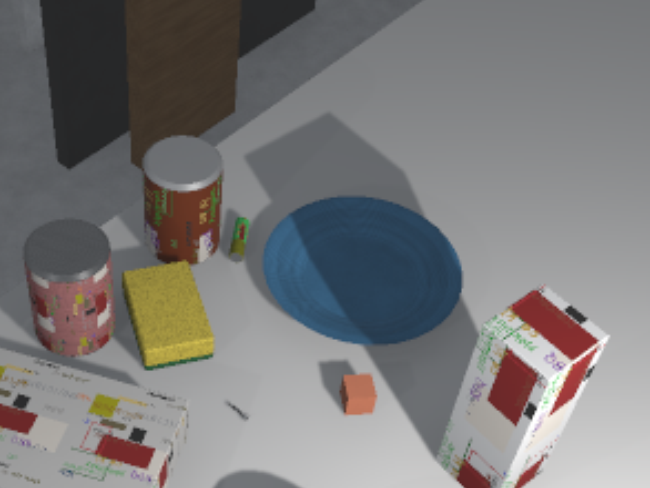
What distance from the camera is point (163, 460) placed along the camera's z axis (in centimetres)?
84.9

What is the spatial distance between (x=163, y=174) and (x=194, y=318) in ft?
0.439

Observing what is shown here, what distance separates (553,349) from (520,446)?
0.300 feet

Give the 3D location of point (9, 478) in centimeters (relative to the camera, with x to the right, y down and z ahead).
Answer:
(-24.4, 18.1, 82.2)

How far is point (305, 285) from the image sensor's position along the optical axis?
1054 millimetres

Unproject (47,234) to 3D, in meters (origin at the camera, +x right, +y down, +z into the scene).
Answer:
(-0.238, -0.009, 0.922)

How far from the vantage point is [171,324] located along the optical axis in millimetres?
972

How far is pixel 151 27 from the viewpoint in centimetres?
209.7

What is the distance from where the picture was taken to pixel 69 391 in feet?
2.900

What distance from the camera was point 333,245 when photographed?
109.5 centimetres

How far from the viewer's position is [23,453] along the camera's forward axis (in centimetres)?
83.9

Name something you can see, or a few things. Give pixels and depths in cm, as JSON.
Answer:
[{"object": "can", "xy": [183, 200], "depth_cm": 99.0}, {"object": "sponge", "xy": [167, 316], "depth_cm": 97.8}, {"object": "box", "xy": [518, 395], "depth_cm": 80.9}]

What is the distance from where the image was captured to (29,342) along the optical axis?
0.977 meters
